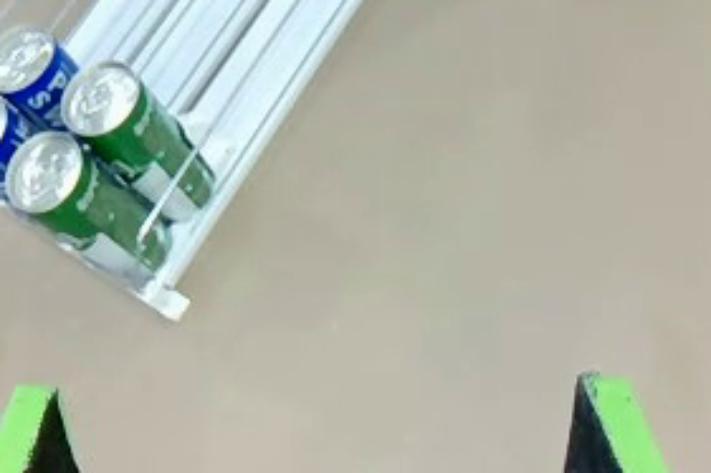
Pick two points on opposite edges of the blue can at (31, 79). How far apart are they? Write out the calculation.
True size ≈ 4.7 cm
Opposite edges: (12, 104), (58, 46)
Apparent size = √((58 - 12)² + (104 - 46)²) = 74 px
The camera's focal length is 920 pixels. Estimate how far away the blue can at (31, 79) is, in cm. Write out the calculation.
Depth = focal length · true size / apparent size = 920 · 4.7 / 74 = 58.4 cm
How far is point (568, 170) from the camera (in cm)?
58.7
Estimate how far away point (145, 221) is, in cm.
57.8
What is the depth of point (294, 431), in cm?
54.8
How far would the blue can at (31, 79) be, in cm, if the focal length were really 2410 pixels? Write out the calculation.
Depth = focal length · true size / apparent size = 2410 · 4.7 / 74 = 153.1 cm
